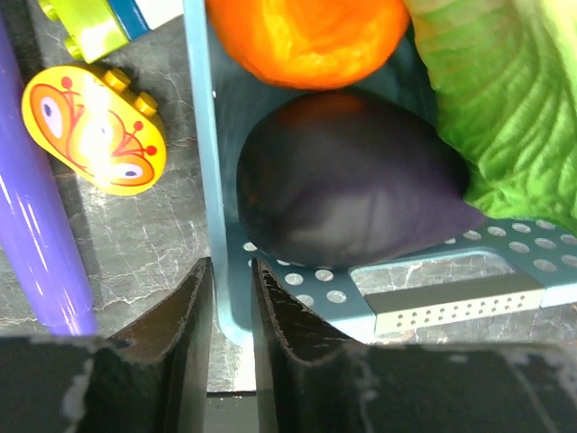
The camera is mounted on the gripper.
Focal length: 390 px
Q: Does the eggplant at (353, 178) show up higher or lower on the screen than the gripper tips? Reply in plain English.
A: In the shot, the eggplant at (353, 178) appears higher than the gripper tips.
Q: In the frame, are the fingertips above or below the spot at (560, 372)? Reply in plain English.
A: The fingertips appear above the spot at (560, 372) in the frame.
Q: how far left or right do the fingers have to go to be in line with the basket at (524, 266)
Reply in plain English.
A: Compared with the fingertips, the basket at (524, 266) sits off to the side by 137 millimeters to the right.
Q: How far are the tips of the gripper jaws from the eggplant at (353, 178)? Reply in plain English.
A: Straight-line range from the fingertips to the eggplant at (353, 178): 57 millimeters.
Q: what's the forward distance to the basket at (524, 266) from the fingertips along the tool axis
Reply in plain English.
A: Along where the gripper points, the separation between its tips and the basket at (524, 266) is 16 millimeters.
